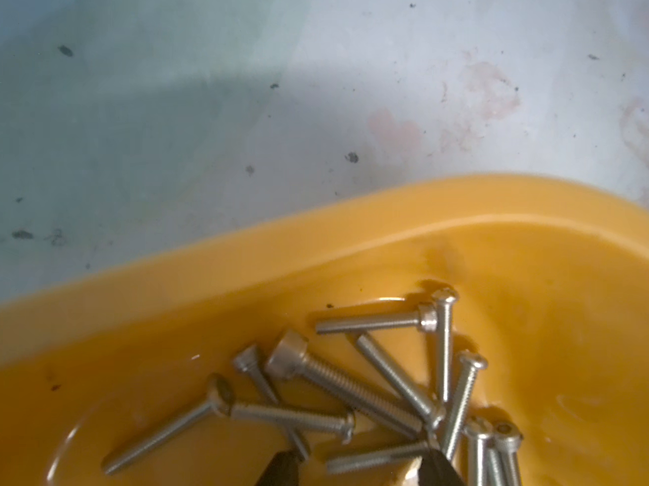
The thin silver-grey metal screw near (290, 362), left of the hand or right of it? left
How far is the thin silver-grey metal screw near (290, 362) from where the picture was taken (cm)? 9.1 cm
Please report the up or down distance, in the wrist camera image, between the gripper's pointing line and the thin silver-grey metal screw near (290, 362). Use cm. up 2.5 cm
